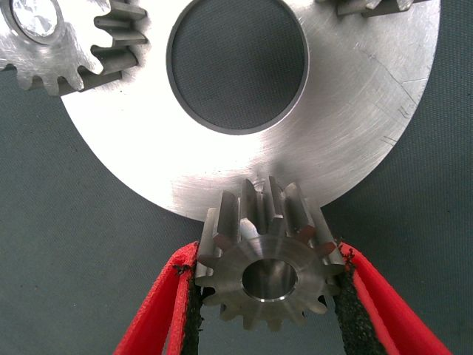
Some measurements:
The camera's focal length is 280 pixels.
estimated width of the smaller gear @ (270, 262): 3.9 cm
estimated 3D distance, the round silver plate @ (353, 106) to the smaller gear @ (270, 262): 6.4 cm
